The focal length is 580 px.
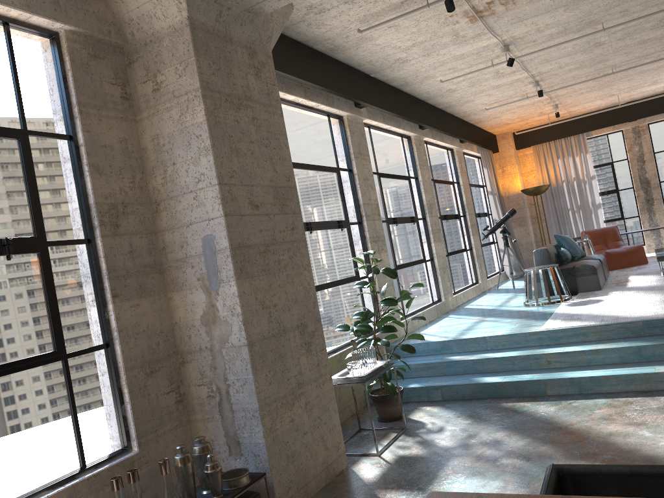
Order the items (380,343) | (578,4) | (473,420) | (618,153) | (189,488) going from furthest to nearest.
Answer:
(618,153) → (578,4) → (380,343) → (473,420) → (189,488)

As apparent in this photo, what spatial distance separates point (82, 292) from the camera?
3300 millimetres

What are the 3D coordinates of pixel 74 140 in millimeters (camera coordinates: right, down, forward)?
(-1522, -643, 3405)

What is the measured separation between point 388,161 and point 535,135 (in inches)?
258

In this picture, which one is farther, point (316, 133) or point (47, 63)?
point (316, 133)

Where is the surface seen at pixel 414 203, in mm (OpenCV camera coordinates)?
(1205, -657, 8380)

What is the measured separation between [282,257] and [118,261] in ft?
3.52

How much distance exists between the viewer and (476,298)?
9.67 metres

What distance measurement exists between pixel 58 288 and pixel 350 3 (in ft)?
11.1

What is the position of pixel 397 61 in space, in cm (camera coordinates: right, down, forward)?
(76, -218, 671)

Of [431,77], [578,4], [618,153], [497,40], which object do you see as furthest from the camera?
[618,153]

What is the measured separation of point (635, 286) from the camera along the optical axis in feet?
24.8

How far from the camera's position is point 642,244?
12.3 m

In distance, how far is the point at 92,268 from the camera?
3.39 metres

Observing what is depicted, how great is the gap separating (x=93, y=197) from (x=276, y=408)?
1.70m

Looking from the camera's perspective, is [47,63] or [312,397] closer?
[47,63]

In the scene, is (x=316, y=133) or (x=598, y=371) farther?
(x=316, y=133)

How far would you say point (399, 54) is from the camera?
6474mm

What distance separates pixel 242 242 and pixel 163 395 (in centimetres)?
107

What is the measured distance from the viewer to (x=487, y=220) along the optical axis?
12.2m

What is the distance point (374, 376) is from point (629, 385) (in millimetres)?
2131

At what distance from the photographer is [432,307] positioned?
8079 mm

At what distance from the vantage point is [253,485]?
329cm
